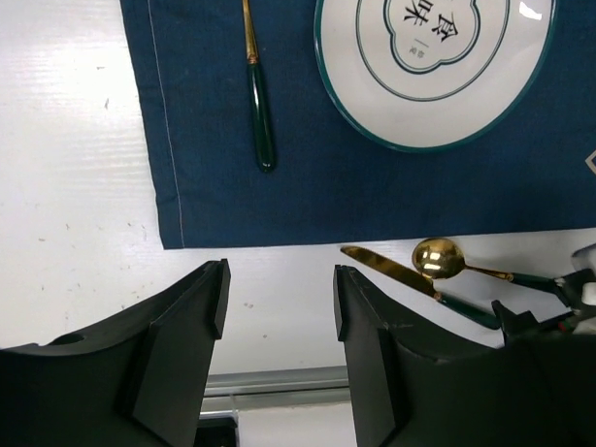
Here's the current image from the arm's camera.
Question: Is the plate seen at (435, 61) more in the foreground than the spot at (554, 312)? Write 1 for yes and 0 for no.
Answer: 1

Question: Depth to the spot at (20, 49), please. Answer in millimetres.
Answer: 270mm.

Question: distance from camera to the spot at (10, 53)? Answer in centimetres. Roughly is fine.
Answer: 27cm.

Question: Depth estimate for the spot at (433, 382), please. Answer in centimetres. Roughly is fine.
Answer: 5cm.

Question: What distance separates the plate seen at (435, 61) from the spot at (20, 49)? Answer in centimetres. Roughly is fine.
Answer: 31cm.

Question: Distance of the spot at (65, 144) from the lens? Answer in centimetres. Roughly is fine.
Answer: 30cm.

